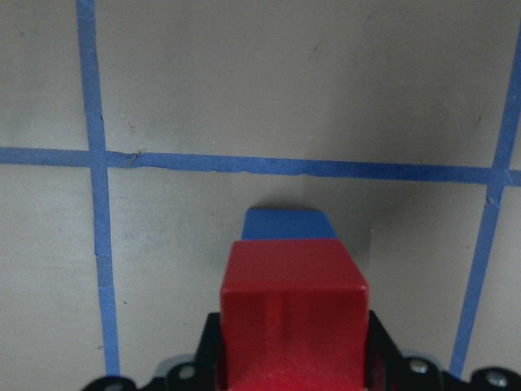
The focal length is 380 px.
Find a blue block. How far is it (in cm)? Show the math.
Pixel: (289, 223)
Endpoints: (244, 223), (329, 222)
Span in the image = √((329 - 244)² + (223 - 222)²) = 85 px
Real span ≈ 4.9 cm
Depth = focal length · real span / span in the image = 380 · 4.9 / 85 = 21.9 cm
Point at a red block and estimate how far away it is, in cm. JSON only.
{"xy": [292, 314], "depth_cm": 12.9}
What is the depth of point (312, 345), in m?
0.13
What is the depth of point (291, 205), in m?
0.23
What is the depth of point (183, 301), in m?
0.25
